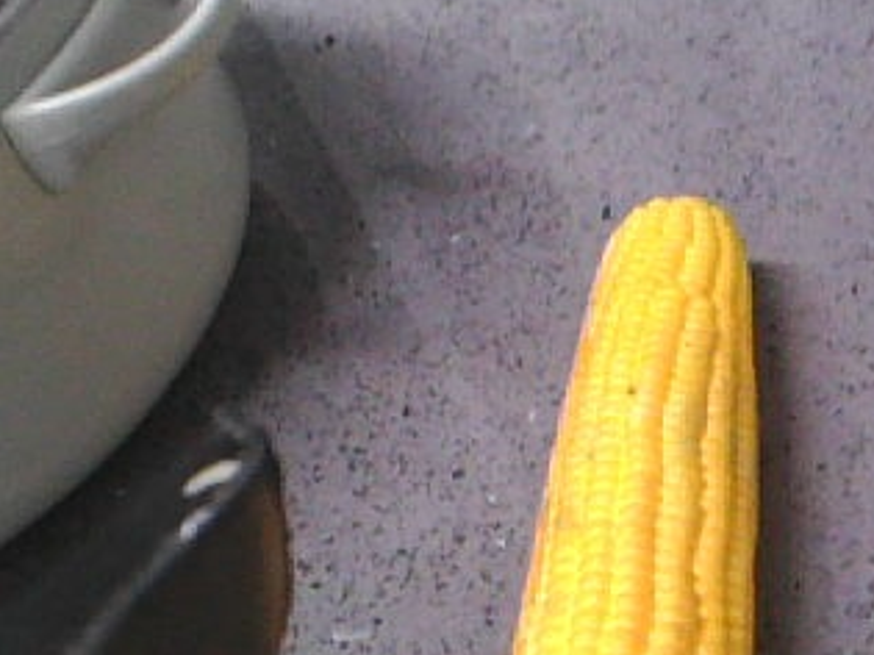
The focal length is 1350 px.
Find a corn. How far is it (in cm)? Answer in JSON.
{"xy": [633, 636], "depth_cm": 26.7}
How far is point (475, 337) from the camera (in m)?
0.390
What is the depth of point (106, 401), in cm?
34.2
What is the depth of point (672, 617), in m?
0.270
